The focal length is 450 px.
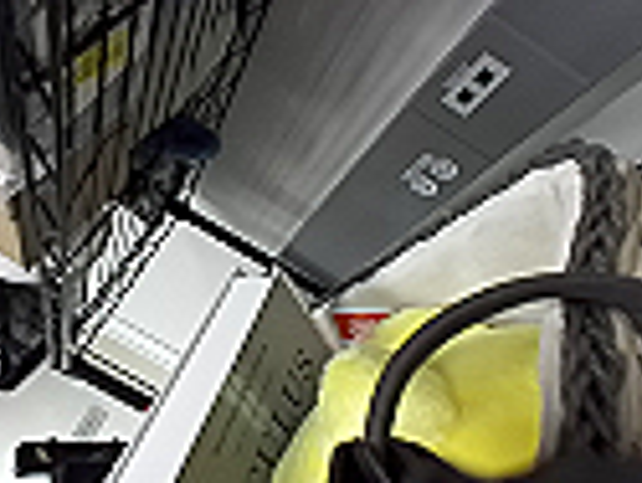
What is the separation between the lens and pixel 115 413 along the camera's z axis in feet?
8.418

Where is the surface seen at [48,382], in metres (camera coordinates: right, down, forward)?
(-1.589, 0.825, 2.514)

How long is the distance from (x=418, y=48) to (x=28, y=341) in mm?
579

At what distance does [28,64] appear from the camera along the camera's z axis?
210mm

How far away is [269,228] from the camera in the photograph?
841mm

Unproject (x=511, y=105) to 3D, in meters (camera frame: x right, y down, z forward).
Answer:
(0.192, -0.138, 0.467)

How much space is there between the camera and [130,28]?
27.2cm

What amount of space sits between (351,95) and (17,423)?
9.180 feet

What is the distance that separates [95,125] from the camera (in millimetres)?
303

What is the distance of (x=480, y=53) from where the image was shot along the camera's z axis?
440mm

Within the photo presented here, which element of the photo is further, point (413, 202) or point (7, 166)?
point (413, 202)

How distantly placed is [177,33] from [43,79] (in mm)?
159

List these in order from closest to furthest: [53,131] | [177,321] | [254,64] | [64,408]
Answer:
[53,131], [254,64], [177,321], [64,408]

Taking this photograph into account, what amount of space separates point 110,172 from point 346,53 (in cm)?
31.3

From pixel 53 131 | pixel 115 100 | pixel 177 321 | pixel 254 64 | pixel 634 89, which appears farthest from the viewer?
pixel 177 321

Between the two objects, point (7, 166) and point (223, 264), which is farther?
point (223, 264)

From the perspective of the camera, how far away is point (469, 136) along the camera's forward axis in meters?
0.509

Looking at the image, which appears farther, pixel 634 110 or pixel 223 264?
pixel 223 264

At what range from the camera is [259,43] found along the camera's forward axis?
57.3cm

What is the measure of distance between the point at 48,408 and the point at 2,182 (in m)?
2.786

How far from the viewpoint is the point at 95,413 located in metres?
2.508

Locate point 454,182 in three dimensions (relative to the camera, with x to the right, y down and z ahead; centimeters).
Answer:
(16.4, -7.3, 56.4)

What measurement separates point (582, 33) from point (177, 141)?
1.292ft
